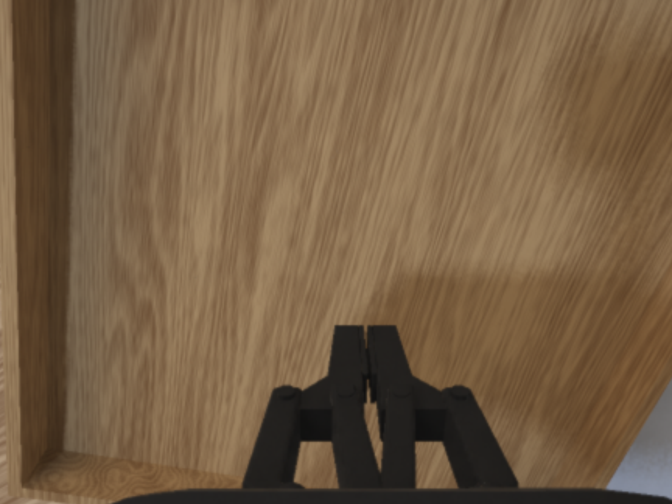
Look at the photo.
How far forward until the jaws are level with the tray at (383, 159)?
About 77 mm.
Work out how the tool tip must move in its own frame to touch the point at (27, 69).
118 mm left / 76 mm up / 58 mm forward.
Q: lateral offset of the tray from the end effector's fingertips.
11 mm right.
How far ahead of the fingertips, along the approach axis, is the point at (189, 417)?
About 72 mm.
